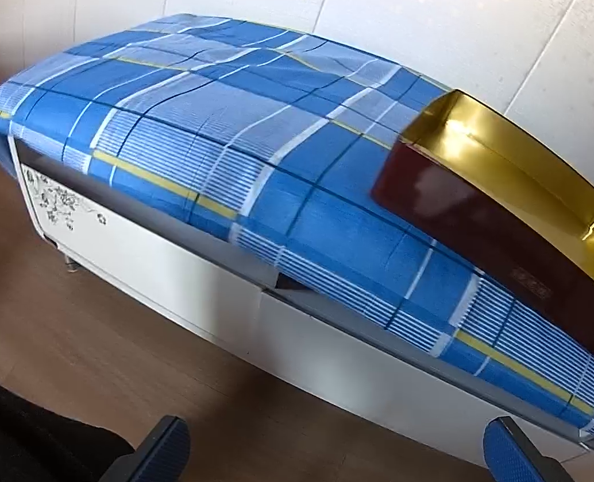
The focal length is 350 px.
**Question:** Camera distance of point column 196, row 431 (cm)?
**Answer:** The range from the camera to point column 196, row 431 is 47.8 cm.

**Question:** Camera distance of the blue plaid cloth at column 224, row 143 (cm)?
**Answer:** The range from the camera to the blue plaid cloth at column 224, row 143 is 27.4 cm.

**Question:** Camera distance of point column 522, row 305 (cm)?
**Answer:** The range from the camera to point column 522, row 305 is 22.5 cm.

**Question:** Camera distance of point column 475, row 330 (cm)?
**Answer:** The range from the camera to point column 475, row 330 is 22.7 cm.

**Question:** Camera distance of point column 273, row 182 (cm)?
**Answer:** The range from the camera to point column 273, row 182 is 26.1 cm.

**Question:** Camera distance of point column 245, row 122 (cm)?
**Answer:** The range from the camera to point column 245, row 122 is 29.7 cm.

